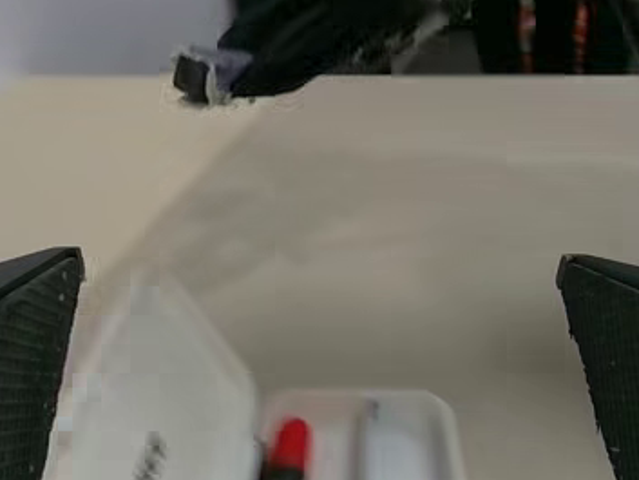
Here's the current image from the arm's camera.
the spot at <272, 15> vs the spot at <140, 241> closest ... the spot at <272, 15>
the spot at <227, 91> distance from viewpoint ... 0.311m
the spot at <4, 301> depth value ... 0.074m
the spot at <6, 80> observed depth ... 0.799m
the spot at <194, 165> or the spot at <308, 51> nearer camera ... the spot at <308, 51>
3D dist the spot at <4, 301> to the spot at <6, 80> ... 0.819m
